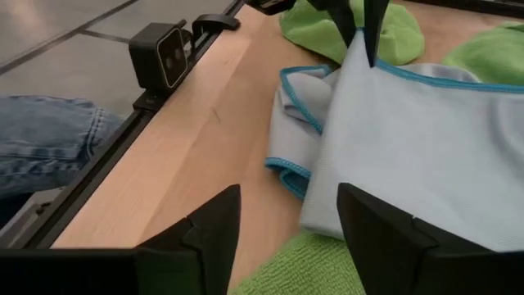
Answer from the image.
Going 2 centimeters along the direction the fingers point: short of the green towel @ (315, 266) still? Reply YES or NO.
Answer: NO
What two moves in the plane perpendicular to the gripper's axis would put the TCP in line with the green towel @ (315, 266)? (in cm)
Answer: 1.6 centimeters right, then 4.7 centimeters down
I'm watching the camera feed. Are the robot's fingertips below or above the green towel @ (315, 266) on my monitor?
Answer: above
